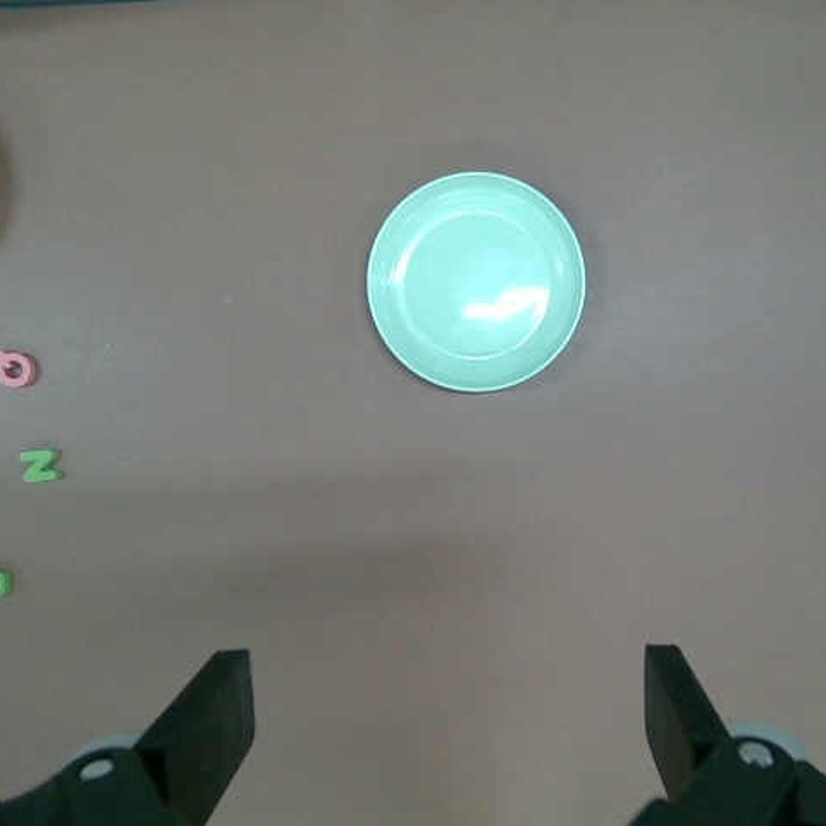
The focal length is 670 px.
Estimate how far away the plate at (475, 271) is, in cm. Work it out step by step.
Actual size ≈ 19.8 cm
Edge pixels: (475, 172), (475, 391)
Size in pixels = 391 - 172 = 219 px
Depth = focal length × actual size / size in pixels = 670 × 19.8 / 219 = 60.6 cm
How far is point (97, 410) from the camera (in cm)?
63.5
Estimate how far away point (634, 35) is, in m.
0.611
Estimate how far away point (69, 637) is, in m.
0.649
